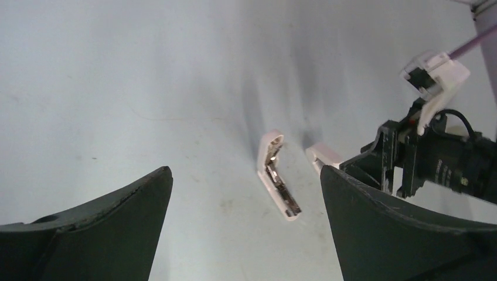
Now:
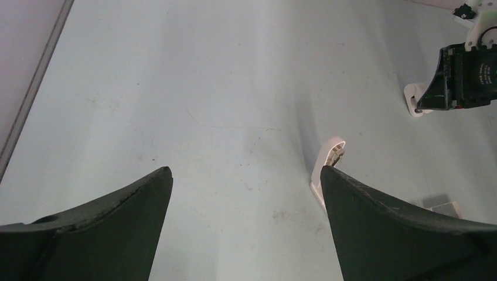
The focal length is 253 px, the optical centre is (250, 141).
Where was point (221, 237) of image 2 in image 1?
[170, 230]
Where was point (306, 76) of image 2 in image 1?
[253, 63]
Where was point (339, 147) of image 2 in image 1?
[278, 140]
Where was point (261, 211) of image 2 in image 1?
[209, 201]
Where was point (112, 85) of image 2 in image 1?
[39, 78]
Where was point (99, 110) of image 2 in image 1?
[26, 107]
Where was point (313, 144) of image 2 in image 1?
[259, 133]
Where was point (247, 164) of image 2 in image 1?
[193, 156]
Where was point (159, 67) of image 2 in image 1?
[94, 56]
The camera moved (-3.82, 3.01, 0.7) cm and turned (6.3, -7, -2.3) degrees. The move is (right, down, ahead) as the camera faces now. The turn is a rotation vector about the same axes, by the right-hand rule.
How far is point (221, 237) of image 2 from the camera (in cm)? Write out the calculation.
Match in image 1: (170, 230)
Lens distortion: small
Corrected for the turn = (170, 230) rotated by (-6.3, 7, 2.3) degrees = (196, 256)
Parallax in x = 196 - 221 = -25 px
Pixels from centre = 196 - 250 = -54 px
Depth = (focal length × move right - pixels from centre × move ahead) / parallax = (253 × (-3.82) - (-54) × 0.7) / (-25) = (-966.46 - (-37.8)) / (-25) = -928.66 / (-25) = 37.1 cm
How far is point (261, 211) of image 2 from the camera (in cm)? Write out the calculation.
Match in image 1: (209, 201)
Lens distortion: small
Corrected for the turn = (209, 201) rotated by (-6.3, 7, 2.3) degrees = (236, 229)
Parallax in x = 236 - 261 = -25 px
Pixels from centre = 236 - 250 = -14 px
Depth = (focal length × move right - pixels from centre × move ahead) / parallax = (253 × (-3.82) - (-14) × 0.7) / (-25) = (-966.46 - (-9.8)) / (-25) = -956.66 / (-25) = 38.3 cm
